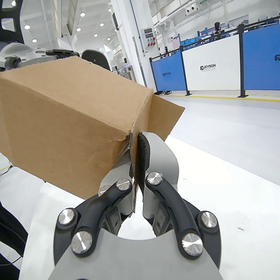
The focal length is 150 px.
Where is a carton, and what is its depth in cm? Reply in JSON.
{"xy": [61, 115], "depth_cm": 8.6}
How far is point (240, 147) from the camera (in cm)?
156.5
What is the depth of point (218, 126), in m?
2.134
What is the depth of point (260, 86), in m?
2.460
